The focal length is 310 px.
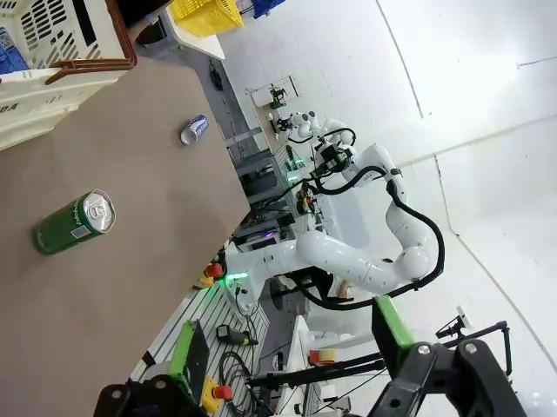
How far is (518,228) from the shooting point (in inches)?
138.01

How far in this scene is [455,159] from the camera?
4087 mm

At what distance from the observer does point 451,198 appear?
433.6 cm

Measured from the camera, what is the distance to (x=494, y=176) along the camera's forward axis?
3.99m

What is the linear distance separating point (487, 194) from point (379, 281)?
168.61 inches

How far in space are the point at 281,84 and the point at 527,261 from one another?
3.34m

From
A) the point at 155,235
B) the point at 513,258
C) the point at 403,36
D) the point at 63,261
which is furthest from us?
the point at 403,36

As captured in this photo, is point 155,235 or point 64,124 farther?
point 155,235

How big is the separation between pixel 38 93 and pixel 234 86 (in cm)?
462.0

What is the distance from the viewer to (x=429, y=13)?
3.31 m

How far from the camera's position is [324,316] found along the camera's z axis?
4.05 m

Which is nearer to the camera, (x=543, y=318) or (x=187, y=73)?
(x=187, y=73)

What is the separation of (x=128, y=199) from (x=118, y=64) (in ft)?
1.00

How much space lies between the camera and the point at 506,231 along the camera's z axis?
3.62 meters

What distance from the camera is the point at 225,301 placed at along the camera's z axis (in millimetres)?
1044

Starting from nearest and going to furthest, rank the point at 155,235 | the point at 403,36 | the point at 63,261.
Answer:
the point at 63,261 → the point at 155,235 → the point at 403,36

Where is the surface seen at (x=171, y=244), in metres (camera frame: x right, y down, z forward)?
(-0.248, 0.041, 0.654)

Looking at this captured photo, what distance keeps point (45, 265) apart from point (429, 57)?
15.234ft

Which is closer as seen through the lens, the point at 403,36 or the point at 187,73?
the point at 187,73

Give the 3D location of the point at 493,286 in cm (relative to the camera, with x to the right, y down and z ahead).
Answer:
(231.8, 67.8, 293.3)

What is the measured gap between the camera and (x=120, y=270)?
1.599ft

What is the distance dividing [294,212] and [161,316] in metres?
2.32

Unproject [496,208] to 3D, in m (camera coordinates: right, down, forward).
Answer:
(3.324, -0.262, 4.172)
